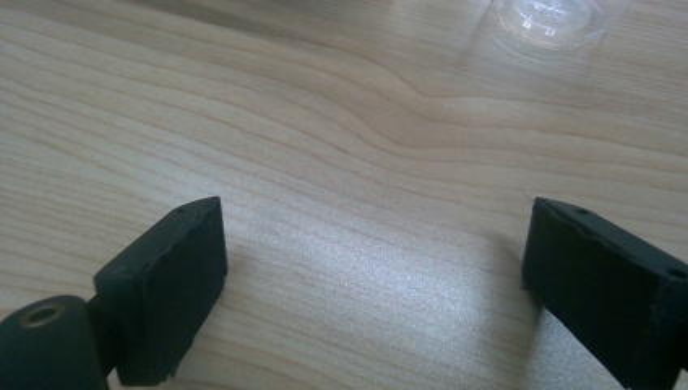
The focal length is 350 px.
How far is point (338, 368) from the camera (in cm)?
9.0
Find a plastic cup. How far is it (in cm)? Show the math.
Location: (557, 25)
Edges: (502, 25), (610, 25)
Size in pixels = 610 - 502 = 108 px
True size ≈ 4.6 cm
Depth = focal length * true size / size in pixels = 350 * 4.6 / 108 = 14.9 cm
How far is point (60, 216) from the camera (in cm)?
11.0
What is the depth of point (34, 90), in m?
0.135
